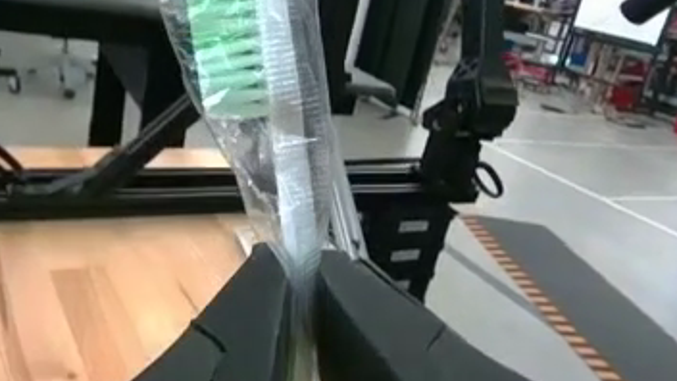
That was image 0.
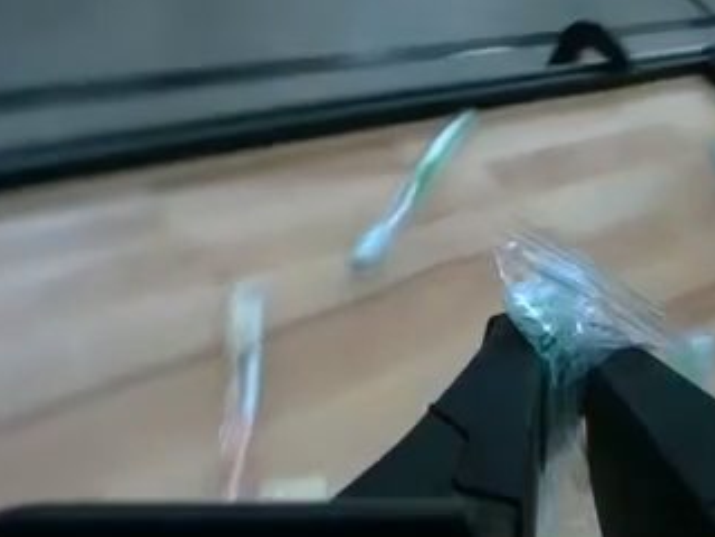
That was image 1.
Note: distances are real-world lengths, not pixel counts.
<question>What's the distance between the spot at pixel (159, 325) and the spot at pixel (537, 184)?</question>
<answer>0.28 meters.</answer>
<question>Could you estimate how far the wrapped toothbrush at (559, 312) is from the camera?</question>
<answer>0.10 meters.</answer>
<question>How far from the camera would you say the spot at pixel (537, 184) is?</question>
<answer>0.53 meters.</answer>
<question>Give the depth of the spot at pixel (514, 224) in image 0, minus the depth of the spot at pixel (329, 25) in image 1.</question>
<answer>1.20 meters.</answer>
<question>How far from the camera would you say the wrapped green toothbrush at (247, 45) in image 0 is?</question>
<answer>0.11 meters.</answer>
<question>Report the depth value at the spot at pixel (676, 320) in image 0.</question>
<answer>2.80 meters.</answer>
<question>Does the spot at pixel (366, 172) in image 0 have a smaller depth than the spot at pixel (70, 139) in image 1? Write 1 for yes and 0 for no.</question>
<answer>0</answer>
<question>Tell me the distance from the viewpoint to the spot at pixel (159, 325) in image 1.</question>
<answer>0.39 meters.</answer>
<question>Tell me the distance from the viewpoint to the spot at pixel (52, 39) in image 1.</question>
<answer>1.88 meters.</answer>
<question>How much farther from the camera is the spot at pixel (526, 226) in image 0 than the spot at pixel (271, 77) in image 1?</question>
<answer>1.45 meters.</answer>
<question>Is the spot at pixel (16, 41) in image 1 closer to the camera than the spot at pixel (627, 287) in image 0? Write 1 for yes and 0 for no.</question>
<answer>1</answer>
